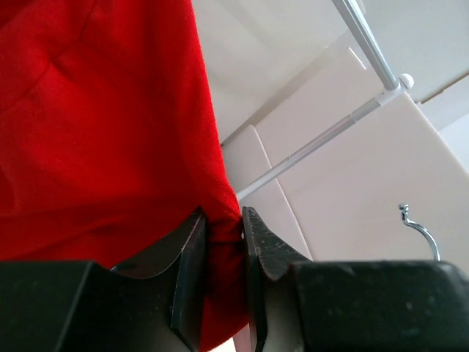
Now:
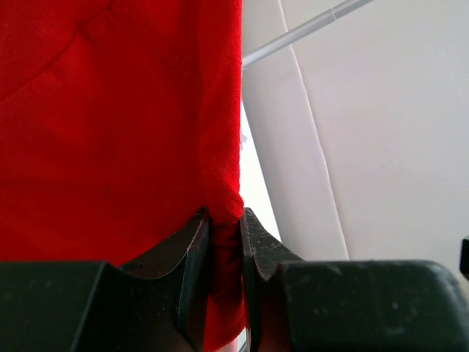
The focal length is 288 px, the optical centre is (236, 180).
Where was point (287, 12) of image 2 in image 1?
[269, 152]
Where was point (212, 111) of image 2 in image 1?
moved
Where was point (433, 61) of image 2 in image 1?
[401, 181]
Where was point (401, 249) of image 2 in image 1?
out of view
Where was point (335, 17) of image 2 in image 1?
[294, 162]
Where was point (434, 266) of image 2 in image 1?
on the gripper
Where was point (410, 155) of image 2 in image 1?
hidden
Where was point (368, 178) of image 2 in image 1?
hidden
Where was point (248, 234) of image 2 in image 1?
on the gripper
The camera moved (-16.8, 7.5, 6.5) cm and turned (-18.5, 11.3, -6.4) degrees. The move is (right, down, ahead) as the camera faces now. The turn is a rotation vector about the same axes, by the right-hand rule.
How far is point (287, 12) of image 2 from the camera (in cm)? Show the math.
Match in image 1: (269, 152)
Lens distortion: small
With the camera's turn undone = (269, 152) rotated by (18.5, -11.3, 6.4) degrees = (221, 53)
Shift in x = 221 - 287 = -66 px
Pixels from centre = 221 - 236 = -15 px
Depth = (focal length × move right - pixels from centre × move ahead) / shift = (288 × (-16.8) - (-15) × 6.5) / (-66) = (-4838.4 - (-97.5)) / (-66) = -4740.9 / (-66) = 71.8 cm
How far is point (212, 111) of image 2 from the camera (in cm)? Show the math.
Match in image 1: it moved, so can't triangulate
Depth ≈ 11.9 cm
